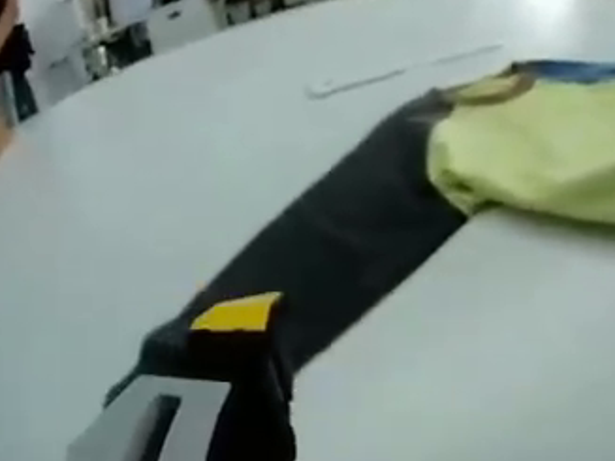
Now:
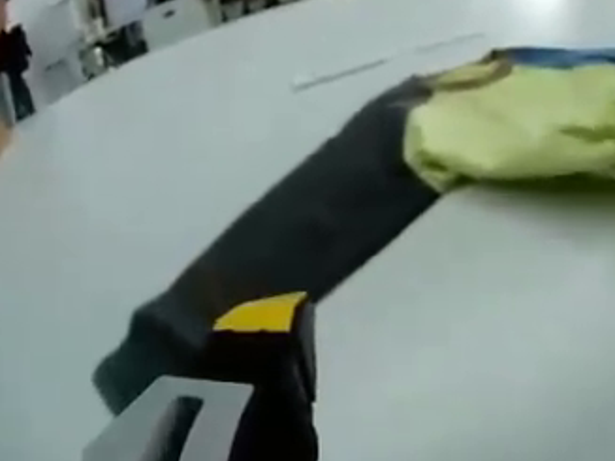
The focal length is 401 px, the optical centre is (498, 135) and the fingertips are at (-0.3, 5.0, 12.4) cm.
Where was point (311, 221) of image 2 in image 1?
[337, 240]
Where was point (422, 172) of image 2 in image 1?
[448, 193]
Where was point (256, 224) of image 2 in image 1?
[278, 243]
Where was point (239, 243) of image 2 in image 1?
[261, 264]
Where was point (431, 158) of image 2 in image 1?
[457, 179]
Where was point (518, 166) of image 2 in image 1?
[545, 188]
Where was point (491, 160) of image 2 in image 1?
[519, 182]
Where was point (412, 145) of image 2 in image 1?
[437, 164]
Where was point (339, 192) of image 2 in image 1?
[363, 209]
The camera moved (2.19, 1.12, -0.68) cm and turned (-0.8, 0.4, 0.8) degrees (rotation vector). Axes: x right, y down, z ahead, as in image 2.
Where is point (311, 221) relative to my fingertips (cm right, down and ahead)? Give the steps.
In image 1: (337, 240)
Lens distortion: too large to triangulate
Depth by eye ~ 27.8 cm
Right of the camera ~ -14.3 cm
Down from the camera ~ 6.6 cm
Offset = (right, down, depth) - fingertips = (-14.3, 6.6, 27.8) - (-0.3, 5.0, 12.4) = (-14.0, 1.6, 15.4) cm
Is that point where the fingertips would close? no
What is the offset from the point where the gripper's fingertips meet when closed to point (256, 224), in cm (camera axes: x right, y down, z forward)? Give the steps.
In image 1: (278, 243)
Lens distortion: too large to triangulate
Depth by eye ~ 27.2 cm
Right of the camera ~ -19.3 cm
Down from the camera ~ 7.2 cm
Offset = (right, down, depth) - fingertips = (-19.3, 7.2, 27.2) - (-0.3, 5.0, 12.4) = (-19.0, 2.2, 14.8) cm
Is that point where the fingertips would close? no
